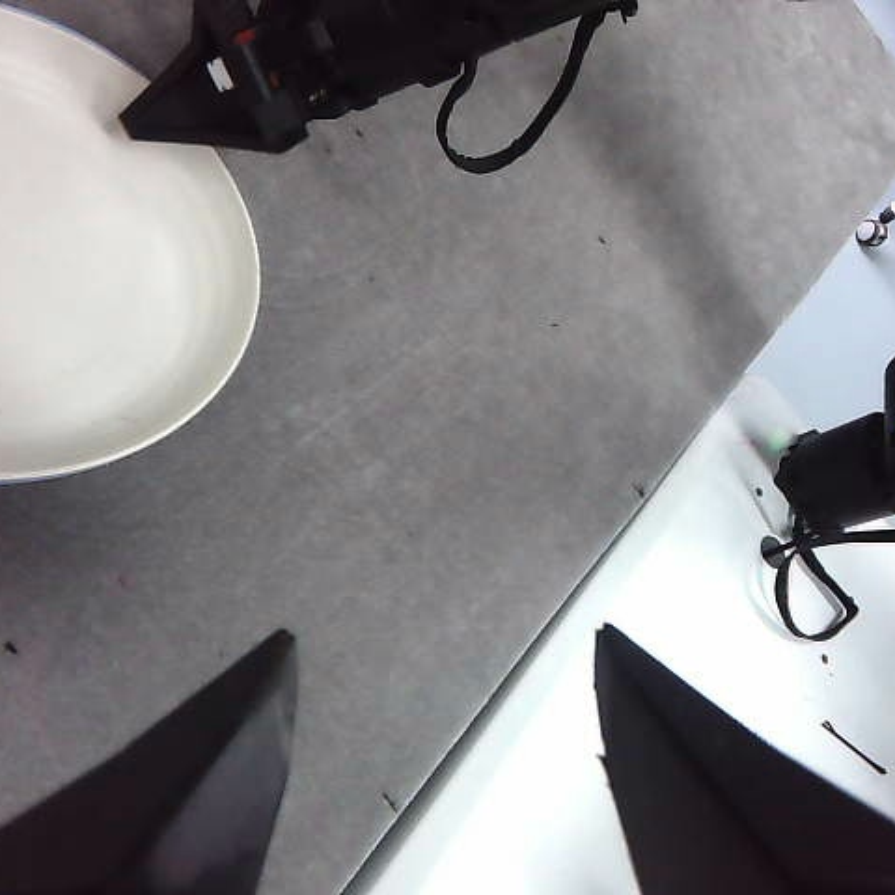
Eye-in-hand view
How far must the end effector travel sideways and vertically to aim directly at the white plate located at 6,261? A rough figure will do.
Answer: left 7 inches and up 1 inch
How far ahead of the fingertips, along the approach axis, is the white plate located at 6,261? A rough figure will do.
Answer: approx. 9 inches
